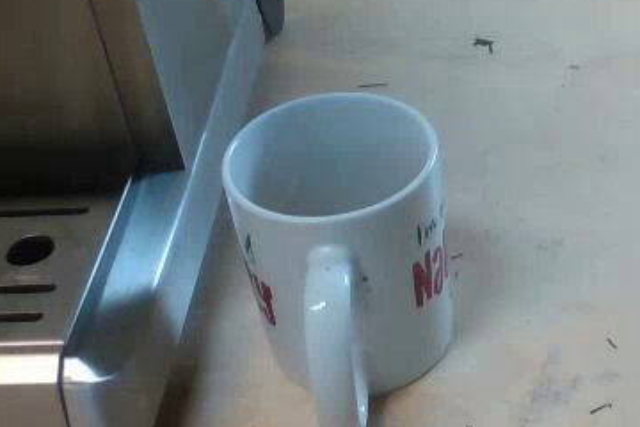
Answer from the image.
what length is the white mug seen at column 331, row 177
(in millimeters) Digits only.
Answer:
121
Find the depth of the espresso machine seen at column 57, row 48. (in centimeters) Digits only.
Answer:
44.1
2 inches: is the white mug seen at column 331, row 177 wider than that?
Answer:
yes
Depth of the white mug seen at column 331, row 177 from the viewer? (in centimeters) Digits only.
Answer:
45.3
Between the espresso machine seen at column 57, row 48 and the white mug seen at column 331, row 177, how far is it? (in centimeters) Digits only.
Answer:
12.0
